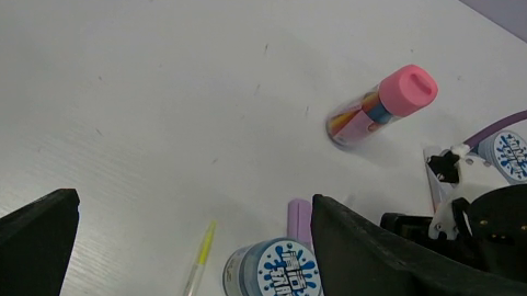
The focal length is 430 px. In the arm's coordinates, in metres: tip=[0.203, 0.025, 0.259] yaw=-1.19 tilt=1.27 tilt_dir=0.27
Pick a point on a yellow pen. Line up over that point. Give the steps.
Yellow pen: pixel (193, 282)
Where the gripper would land: (106, 270)
Error right in the picture ≈ 0.078 m
Error up in the picture ≈ -0.007 m
Picture right, in the arm's axes = (cos(yaw), sin(yaw)) = (cos(-1.19), sin(-1.19)) = (0.372, -0.928)
Picture up, in the arm's axes = (-sin(yaw), cos(yaw)) = (0.928, 0.372)
Move = error right × picture right + error up × picture up = 0.078 × (0.372, -0.928) + (-0.007) × (0.928, 0.372) = (0.023, -0.075) m
New position = tip + move = (0.203, 0.025) + (0.023, -0.075) = (0.226, -0.050) m
Length of the move = √(0.023² + (-0.075)²) = 0.078 m
Lined up before the move (within 0.02 m)? 0.078 ≥ 0.02, so no
